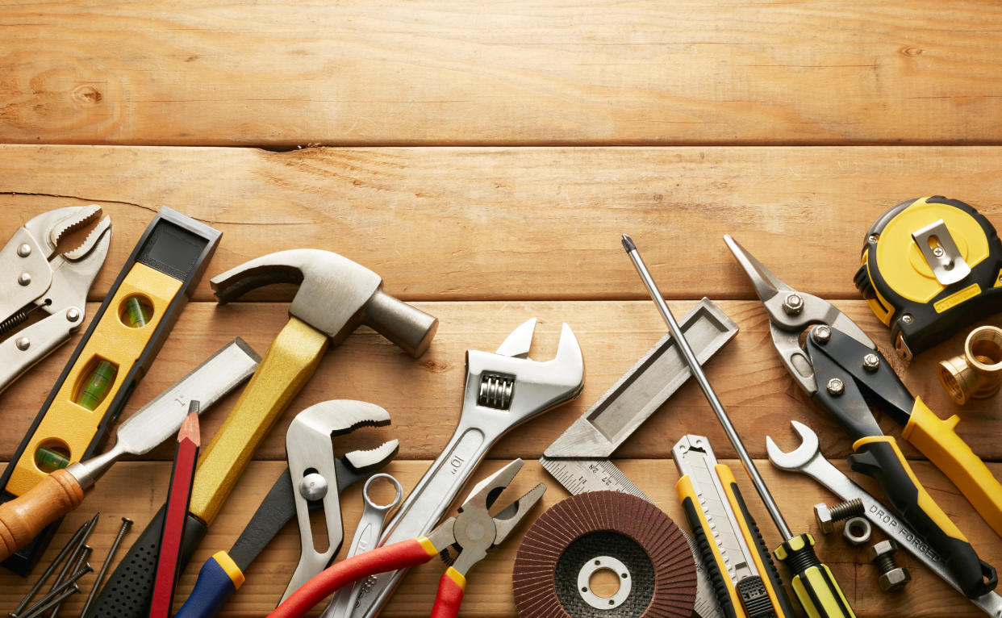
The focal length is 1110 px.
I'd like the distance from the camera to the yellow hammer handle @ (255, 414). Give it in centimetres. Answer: 70.8 cm
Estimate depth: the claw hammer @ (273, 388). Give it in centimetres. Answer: 71.3 cm
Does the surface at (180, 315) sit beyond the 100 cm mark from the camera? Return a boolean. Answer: False
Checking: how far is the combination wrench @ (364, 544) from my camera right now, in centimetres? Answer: 69.5 cm
